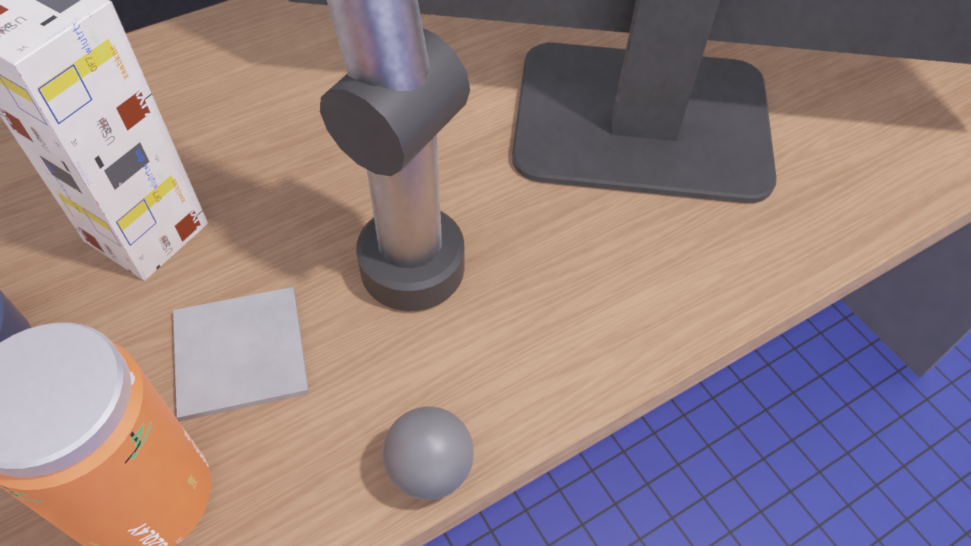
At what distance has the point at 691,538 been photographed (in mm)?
1141

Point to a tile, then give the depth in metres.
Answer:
(238,353), 0.551 metres

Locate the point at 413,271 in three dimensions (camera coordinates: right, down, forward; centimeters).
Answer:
(-5.1, -0.1, 55.9)

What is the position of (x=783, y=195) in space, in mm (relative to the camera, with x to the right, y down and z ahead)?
(246, -64, 652)

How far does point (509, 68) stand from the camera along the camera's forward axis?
28.91 inches

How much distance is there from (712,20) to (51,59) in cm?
43.1

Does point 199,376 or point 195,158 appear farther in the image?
point 195,158

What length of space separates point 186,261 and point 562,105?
1.115ft

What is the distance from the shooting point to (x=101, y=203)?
20.43 inches

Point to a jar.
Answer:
[95, 441]

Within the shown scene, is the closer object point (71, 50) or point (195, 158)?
point (71, 50)

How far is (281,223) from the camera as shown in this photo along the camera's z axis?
0.626 metres

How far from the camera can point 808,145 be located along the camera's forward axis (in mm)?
686

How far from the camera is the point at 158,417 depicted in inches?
16.25

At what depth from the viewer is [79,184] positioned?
510mm

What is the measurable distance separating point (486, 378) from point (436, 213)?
4.73 inches

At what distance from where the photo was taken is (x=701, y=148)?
667 millimetres

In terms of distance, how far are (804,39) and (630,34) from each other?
13.3 centimetres

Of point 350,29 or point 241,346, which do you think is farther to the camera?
point 241,346
